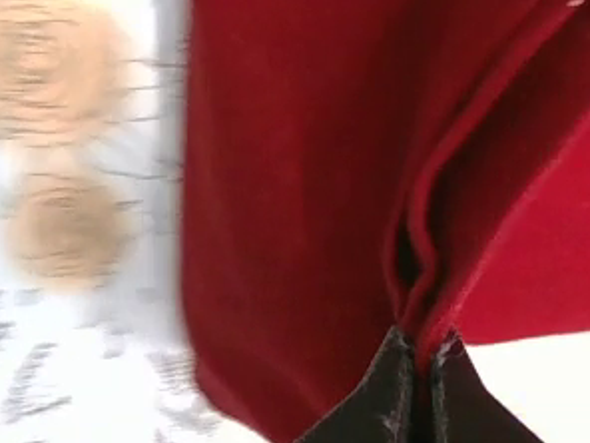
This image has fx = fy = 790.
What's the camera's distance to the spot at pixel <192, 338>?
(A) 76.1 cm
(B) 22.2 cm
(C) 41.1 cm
B
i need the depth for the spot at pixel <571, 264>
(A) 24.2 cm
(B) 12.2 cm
A
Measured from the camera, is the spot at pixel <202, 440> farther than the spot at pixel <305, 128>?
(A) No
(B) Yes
B
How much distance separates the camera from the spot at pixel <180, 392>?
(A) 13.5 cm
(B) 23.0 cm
B
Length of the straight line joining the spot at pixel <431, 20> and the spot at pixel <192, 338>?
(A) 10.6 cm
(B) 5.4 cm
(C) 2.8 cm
A
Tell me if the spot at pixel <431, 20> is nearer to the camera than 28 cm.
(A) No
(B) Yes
B
